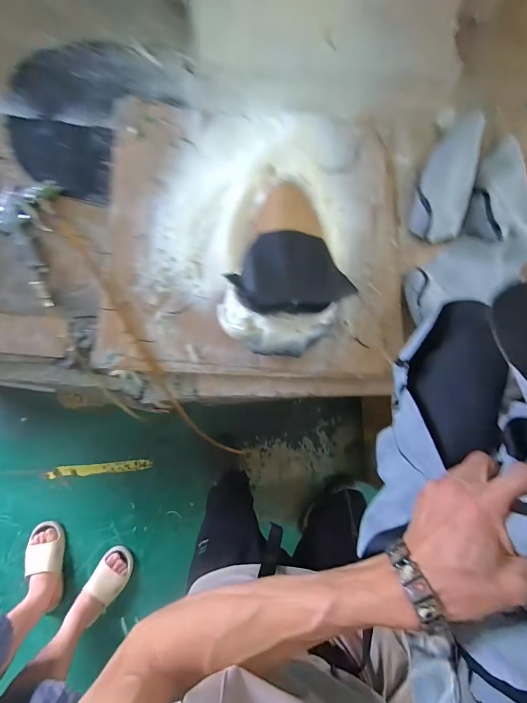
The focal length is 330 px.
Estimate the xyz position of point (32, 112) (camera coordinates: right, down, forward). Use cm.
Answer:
(-44.5, -46.3, 63.6)

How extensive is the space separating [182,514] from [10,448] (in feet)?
2.384

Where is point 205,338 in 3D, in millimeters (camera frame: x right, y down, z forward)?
(-113, -28, 654)

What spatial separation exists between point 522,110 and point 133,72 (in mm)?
1005

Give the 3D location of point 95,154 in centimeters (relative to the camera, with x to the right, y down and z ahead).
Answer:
(-33.4, -39.4, 65.7)

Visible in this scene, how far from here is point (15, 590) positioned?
1.278m

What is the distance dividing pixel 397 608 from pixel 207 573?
39.1 cm

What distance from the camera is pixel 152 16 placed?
27.83 inches

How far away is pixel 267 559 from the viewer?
0.544 meters

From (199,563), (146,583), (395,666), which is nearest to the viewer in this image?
(395,666)

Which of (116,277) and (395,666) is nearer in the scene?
(395,666)

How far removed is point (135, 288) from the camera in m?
0.651

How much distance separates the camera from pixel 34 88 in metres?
0.652

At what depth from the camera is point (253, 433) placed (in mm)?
1373

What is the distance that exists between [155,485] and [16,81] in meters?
1.267

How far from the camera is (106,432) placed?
1370 millimetres

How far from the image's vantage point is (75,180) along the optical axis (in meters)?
0.645

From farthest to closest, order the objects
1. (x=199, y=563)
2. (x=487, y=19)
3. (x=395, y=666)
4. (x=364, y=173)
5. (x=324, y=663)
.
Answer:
(x=487, y=19) > (x=364, y=173) > (x=199, y=563) > (x=395, y=666) > (x=324, y=663)

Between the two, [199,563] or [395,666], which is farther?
[199,563]

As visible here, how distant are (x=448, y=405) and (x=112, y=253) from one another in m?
0.631

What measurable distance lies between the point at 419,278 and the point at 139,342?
1.871 feet

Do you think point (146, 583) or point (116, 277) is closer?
point (116, 277)

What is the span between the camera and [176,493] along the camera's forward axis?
4.417 ft
